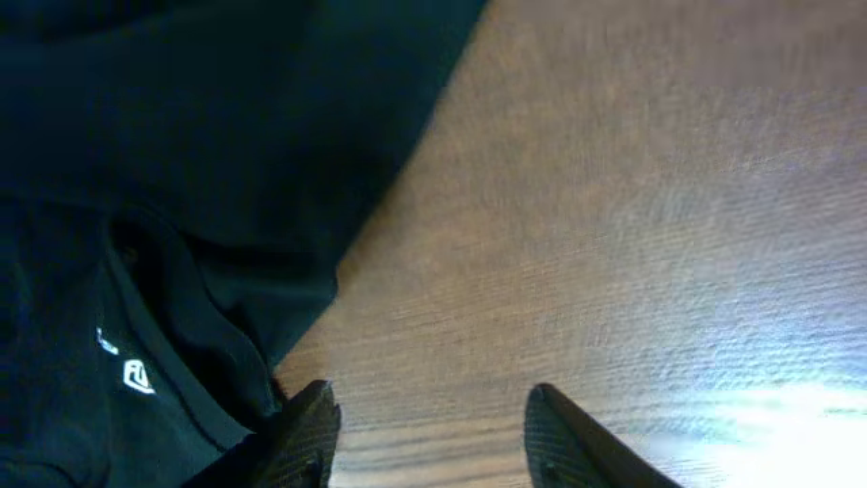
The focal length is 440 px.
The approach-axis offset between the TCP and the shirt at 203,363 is 7.6 centimetres.
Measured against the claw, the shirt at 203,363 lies left.
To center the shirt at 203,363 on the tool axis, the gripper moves 9.7 centimetres left and 5.4 centimetres down.
